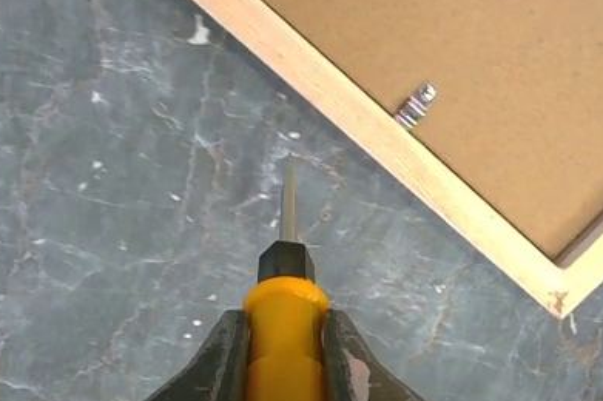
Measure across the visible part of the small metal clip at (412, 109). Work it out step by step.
Real size: about 1.8 cm
Endpoints: (399, 123), (434, 88)
Size in pixels = sqrt((434 - 399)^2 + (123 - 88)^2) = 49 px
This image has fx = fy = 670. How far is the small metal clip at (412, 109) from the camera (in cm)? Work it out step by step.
Distance from the camera = focal length * real size / size in pixels = 670 * 1.8 / 49 = 24.6 cm
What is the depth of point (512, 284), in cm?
28.7
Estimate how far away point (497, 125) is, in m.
0.253
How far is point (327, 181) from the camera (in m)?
0.268
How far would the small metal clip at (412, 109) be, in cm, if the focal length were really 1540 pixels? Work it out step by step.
Distance from the camera = focal length * real size / size in pixels = 1540 * 1.8 / 49 = 56.6 cm
